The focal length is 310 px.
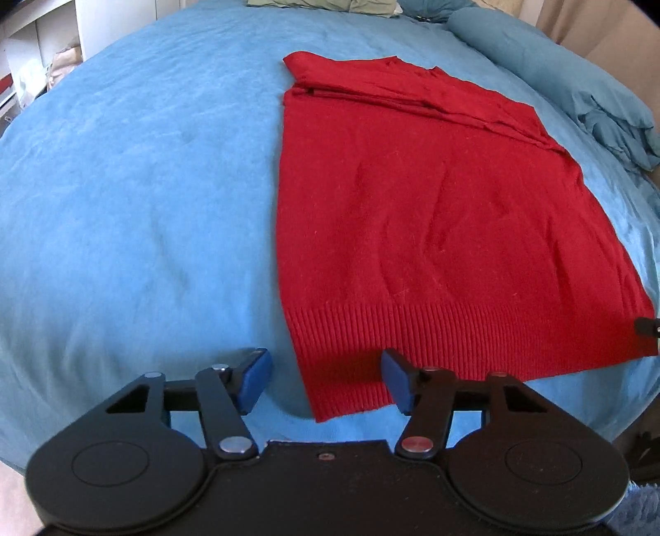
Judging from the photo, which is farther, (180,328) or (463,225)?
(463,225)

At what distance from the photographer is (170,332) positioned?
14.8 centimetres

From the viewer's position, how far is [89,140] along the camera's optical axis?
229mm

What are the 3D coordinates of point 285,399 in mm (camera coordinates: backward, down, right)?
(-145, 57, -21)

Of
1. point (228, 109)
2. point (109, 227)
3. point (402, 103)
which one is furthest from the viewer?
point (402, 103)

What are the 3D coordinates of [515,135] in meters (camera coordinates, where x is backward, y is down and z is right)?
(-0.359, -0.230, 0.285)

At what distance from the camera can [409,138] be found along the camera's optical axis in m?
0.29

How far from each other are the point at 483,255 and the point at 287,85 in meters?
0.32

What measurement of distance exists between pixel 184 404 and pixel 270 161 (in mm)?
202

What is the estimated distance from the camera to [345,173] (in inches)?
9.34

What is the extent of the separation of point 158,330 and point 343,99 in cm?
33.0

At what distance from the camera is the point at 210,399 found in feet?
0.26

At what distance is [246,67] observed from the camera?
371 mm

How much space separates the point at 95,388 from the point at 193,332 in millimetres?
69

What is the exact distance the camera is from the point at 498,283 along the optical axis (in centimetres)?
20.1

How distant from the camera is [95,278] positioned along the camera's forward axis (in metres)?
0.15

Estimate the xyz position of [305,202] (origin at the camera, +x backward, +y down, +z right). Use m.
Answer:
(-0.213, -0.060, -0.016)

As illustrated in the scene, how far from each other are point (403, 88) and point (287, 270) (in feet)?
1.18

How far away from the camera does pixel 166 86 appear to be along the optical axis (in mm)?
316

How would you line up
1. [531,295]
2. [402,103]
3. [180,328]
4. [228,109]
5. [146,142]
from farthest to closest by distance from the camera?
[402,103] → [228,109] → [146,142] → [531,295] → [180,328]

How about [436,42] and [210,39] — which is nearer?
[210,39]

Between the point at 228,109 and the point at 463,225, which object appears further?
the point at 228,109

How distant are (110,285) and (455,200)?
270 mm
